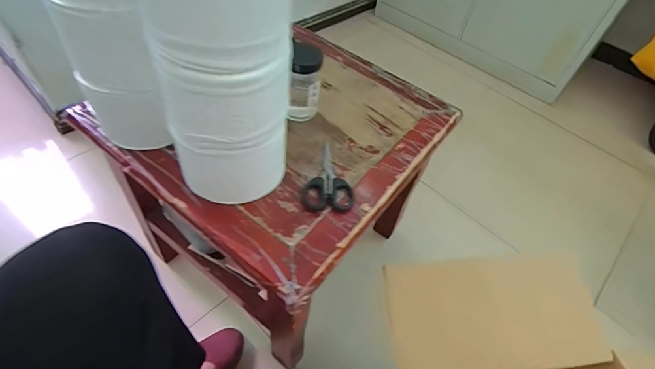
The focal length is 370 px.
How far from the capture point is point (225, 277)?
62.4 cm

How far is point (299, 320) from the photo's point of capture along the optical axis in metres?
0.505

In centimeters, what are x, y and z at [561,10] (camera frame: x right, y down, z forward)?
(71.5, -53.2, 111.8)

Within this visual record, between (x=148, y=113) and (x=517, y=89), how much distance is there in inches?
46.80

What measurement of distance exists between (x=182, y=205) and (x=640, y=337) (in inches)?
38.41

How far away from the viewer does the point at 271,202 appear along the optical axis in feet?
1.541

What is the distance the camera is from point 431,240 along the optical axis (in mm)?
936

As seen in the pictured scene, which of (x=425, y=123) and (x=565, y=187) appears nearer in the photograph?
(x=425, y=123)

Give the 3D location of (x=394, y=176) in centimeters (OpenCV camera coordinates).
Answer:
(9.3, -1.1, 51.1)

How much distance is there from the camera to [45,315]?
35.3 centimetres

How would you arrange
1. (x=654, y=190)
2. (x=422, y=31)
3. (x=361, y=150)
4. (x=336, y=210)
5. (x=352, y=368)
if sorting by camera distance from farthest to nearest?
(x=422, y=31) → (x=654, y=190) → (x=352, y=368) → (x=361, y=150) → (x=336, y=210)

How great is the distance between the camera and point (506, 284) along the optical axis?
478 millimetres

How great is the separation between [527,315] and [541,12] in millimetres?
1075

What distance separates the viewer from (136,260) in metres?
0.403

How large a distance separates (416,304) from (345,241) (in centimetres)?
14.3

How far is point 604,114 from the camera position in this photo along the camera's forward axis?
123.1 centimetres

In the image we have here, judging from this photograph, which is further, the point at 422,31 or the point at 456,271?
the point at 422,31

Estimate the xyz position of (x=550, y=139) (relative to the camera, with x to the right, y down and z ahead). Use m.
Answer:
(0.559, -0.113, 0.920)

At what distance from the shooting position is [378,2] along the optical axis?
148.5 cm

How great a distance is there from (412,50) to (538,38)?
40.5 centimetres

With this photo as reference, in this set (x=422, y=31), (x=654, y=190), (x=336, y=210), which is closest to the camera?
(x=336, y=210)

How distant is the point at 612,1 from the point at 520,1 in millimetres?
248

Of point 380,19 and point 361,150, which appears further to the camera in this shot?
point 380,19
